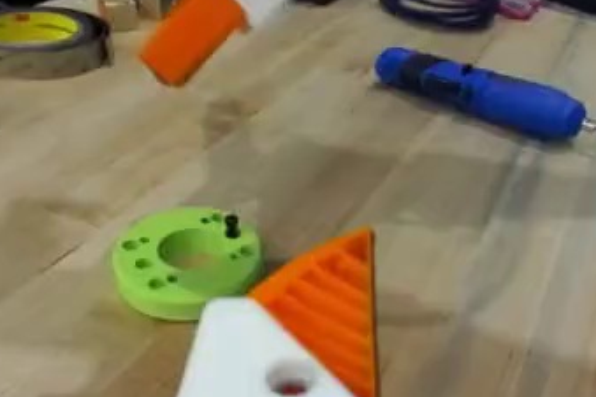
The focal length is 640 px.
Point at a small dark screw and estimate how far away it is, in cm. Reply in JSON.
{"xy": [231, 216], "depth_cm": 40.3}
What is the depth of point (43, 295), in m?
0.369
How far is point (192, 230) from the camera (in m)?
0.402
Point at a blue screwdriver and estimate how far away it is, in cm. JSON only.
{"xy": [528, 108], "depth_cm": 57.5}
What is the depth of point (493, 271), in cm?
43.8
